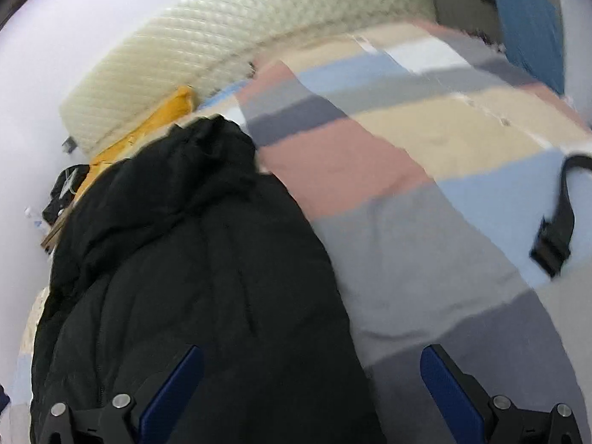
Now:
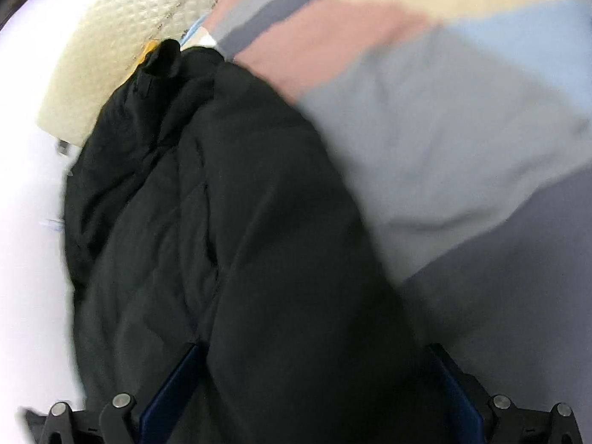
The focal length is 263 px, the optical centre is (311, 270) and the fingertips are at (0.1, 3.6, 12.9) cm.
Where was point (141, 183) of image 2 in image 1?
[157, 237]
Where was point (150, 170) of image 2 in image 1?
[169, 229]
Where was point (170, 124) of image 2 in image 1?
[202, 199]
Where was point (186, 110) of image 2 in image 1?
[220, 193]
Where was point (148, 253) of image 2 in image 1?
[178, 307]
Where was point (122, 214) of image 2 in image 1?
[134, 257]
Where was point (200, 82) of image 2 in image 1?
[239, 175]
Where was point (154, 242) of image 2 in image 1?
[187, 301]
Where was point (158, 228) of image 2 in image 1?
[189, 292]
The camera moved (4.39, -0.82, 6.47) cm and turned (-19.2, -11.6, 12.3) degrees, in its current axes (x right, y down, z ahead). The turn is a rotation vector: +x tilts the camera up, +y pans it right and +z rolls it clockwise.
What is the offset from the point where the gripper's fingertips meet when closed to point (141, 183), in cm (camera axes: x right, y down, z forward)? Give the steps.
Match in image 1: (157, 237)
Lens distortion: too large to triangulate
Estimated depth: about 24.0 cm
Right of the camera: about -19.2 cm
Down from the camera: about -9.9 cm
Offset = (right, down, depth) - fingertips = (-19.2, -9.9, 24.0) - (0.1, 3.6, 12.9) = (-19.3, -13.5, 11.1) cm
Between the fingers? no
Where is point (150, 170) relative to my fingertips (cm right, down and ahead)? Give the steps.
Match in image 1: (169, 229)
Lens distortion: too large to triangulate
Estimated depth: about 22.6 cm
Right of the camera: about -17.2 cm
Down from the camera: about -10.7 cm
Offset = (right, down, depth) - fingertips = (-17.2, -10.7, 22.6) - (0.1, 3.6, 12.9) = (-17.3, -14.3, 9.7) cm
Between the fingers? no
